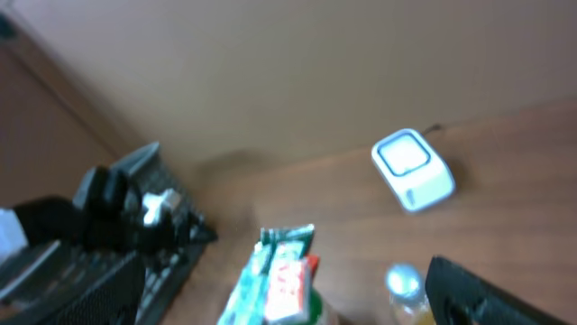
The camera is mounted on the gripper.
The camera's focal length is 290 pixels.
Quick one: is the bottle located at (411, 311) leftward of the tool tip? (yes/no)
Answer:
No
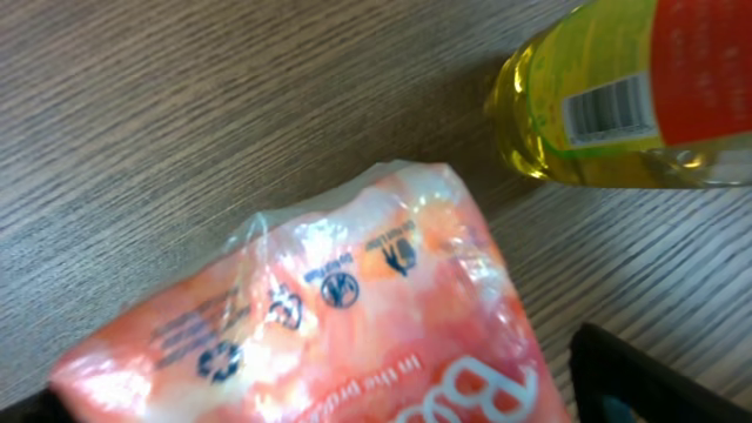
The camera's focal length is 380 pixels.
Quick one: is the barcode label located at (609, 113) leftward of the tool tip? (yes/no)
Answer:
No
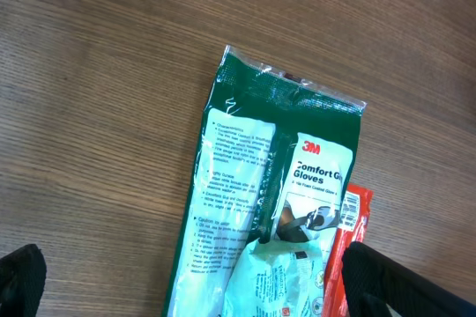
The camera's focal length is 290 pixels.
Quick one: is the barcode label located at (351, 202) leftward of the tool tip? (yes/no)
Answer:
No
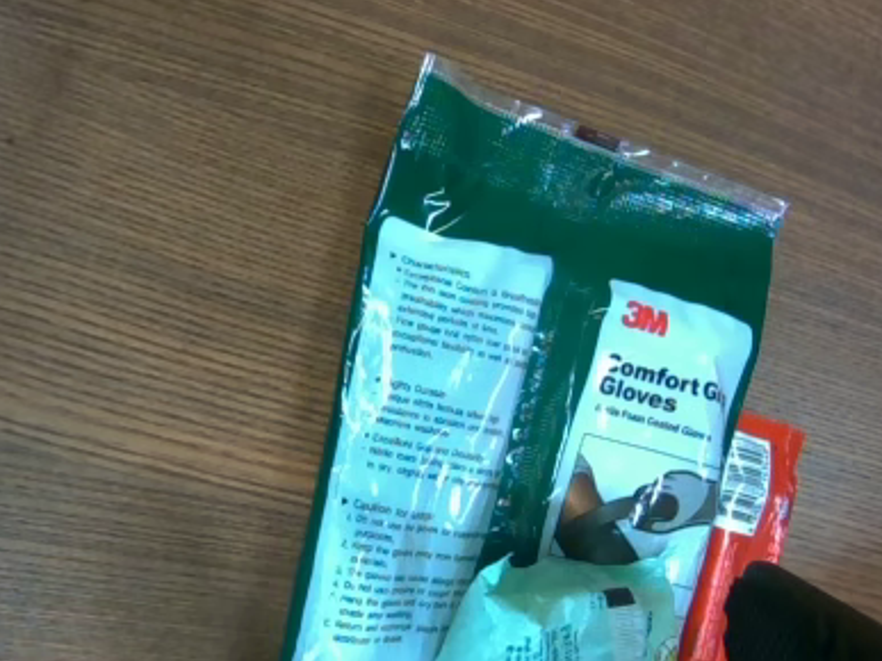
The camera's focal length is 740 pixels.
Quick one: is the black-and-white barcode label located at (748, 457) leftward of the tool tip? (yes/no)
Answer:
No
